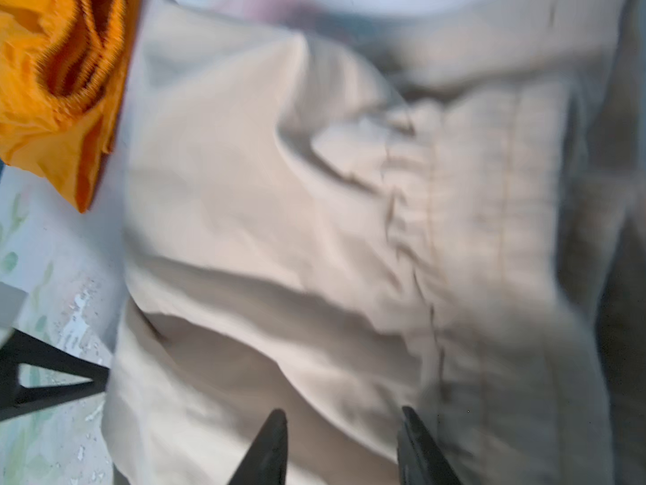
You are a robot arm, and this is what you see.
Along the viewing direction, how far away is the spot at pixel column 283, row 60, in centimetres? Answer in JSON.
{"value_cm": 14.0}
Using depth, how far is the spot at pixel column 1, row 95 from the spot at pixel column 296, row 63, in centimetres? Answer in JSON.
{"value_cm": 44.9}
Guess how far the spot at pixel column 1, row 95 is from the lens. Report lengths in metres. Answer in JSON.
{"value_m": 0.379}
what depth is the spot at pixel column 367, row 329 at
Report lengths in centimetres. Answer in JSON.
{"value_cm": 12.5}
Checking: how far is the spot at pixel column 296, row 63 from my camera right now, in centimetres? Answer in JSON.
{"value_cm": 13.8}
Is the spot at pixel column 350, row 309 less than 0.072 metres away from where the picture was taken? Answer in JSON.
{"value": false}
